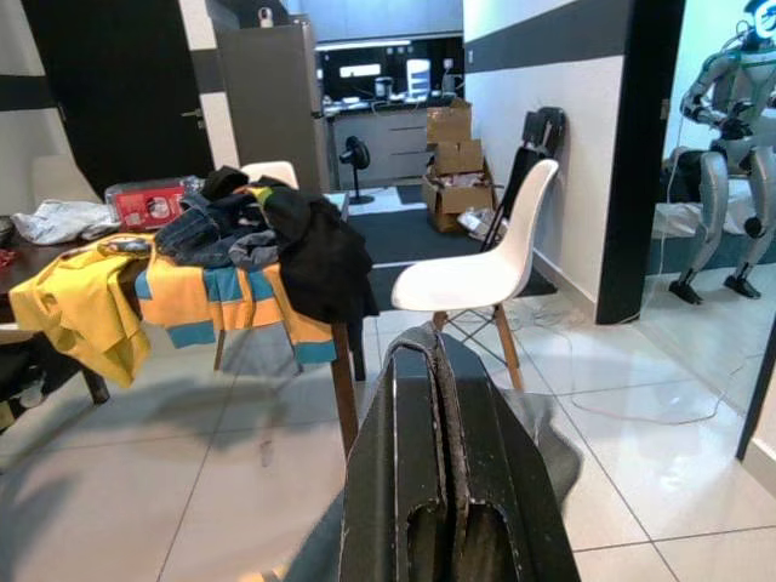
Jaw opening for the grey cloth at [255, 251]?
~9.2 centimeters

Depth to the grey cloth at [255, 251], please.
~95.2 centimeters

